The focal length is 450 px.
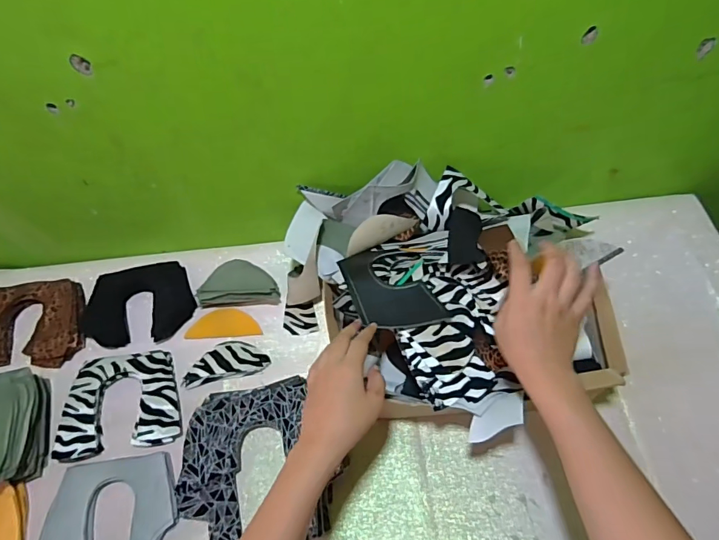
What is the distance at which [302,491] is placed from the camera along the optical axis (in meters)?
0.372

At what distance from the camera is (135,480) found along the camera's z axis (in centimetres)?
55.5

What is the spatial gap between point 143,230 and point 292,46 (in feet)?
1.332

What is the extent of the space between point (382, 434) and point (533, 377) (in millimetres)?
234

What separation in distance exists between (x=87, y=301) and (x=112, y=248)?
10.0cm

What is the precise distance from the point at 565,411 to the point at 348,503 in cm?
28.7

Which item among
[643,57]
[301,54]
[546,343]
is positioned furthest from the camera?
[643,57]

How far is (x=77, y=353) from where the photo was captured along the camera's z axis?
2.170 feet

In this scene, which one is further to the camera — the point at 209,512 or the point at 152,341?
the point at 152,341

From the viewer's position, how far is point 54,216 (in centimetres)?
69.2

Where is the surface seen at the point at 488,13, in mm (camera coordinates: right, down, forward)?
(136, -272, 477)

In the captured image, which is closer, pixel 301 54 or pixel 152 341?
pixel 301 54

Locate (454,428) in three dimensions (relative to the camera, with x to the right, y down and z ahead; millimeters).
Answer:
(123, 205, 582)

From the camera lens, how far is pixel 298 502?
1.208 ft

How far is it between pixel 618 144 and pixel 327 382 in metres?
0.557

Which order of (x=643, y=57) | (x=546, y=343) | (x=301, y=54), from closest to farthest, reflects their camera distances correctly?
(x=546, y=343) < (x=301, y=54) < (x=643, y=57)

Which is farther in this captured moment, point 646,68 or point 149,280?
point 149,280

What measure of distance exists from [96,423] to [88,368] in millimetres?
78

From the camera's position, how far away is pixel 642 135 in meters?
0.652

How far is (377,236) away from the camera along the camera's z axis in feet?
2.006

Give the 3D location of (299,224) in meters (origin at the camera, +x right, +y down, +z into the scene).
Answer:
(-0.091, -0.068, 0.677)

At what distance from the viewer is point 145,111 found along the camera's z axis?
0.548 meters

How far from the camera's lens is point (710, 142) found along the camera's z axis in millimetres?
673
